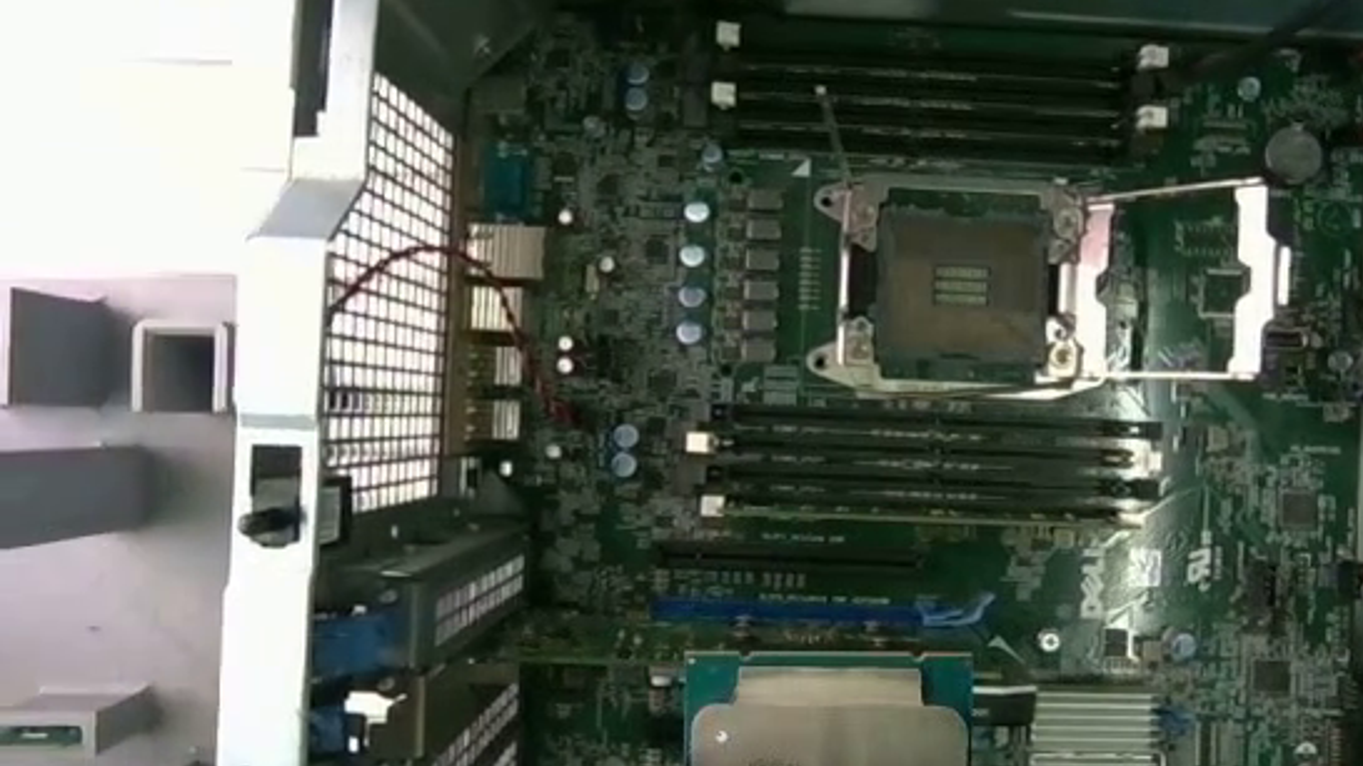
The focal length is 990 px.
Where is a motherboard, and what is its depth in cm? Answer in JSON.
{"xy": [924, 338], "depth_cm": 33.9}
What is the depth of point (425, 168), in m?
0.282
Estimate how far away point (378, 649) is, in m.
0.223
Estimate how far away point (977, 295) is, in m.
0.340
